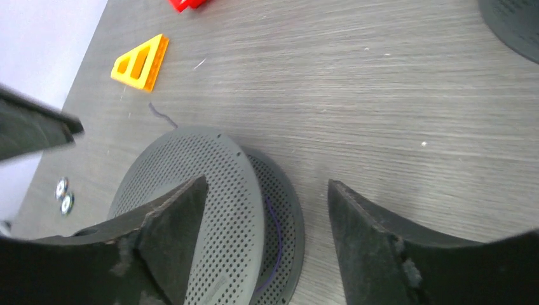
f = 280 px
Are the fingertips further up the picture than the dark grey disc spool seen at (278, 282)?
Yes.
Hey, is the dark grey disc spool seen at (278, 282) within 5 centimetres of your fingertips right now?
No.
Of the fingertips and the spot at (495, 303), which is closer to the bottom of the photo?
The spot at (495, 303).
